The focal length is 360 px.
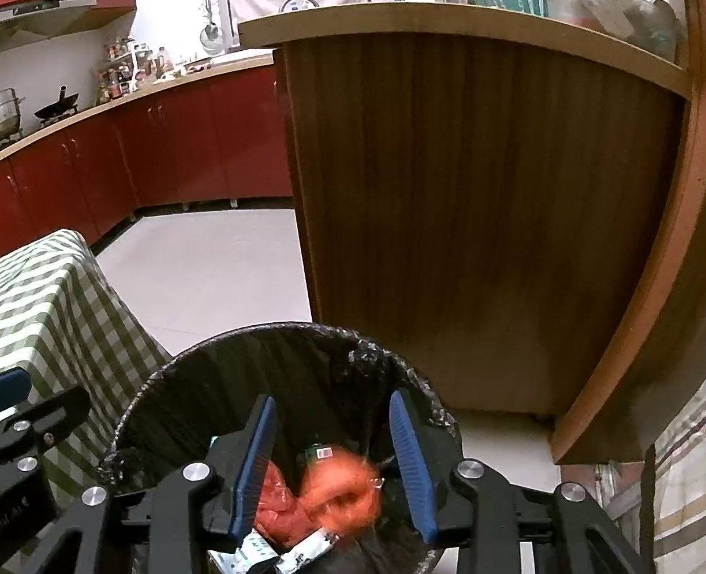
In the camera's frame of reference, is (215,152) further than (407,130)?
Yes

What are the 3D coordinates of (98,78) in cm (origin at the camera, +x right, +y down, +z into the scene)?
(-168.7, -148.4, 164.0)

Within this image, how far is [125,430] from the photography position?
7.53 inches

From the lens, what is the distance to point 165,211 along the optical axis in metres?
1.935

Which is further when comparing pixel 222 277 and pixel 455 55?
pixel 222 277

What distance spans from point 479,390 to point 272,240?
1.124 metres

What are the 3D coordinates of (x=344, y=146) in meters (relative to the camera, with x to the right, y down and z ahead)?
(-0.009, -0.181, 0.434)

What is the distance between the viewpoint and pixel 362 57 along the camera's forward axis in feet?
1.173

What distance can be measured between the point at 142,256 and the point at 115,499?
5.799 ft

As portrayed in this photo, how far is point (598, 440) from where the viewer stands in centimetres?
55.7

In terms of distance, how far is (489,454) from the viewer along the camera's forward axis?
2.258ft

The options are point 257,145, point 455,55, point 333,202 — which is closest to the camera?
point 455,55

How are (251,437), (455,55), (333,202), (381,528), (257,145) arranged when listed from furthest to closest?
(257,145) > (333,202) > (455,55) > (381,528) > (251,437)

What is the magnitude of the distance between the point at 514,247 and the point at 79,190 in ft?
6.202

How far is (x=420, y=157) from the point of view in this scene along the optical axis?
0.424 metres

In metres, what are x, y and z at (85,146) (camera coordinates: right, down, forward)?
(-1.366, -0.773, 1.348)

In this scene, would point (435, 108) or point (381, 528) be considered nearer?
point (381, 528)

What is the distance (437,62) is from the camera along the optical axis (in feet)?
1.135

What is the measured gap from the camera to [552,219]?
43.0 centimetres

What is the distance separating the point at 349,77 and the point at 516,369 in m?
0.559

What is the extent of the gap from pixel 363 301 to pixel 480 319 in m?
0.197

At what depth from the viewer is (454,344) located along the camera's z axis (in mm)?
601

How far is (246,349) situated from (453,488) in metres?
0.220
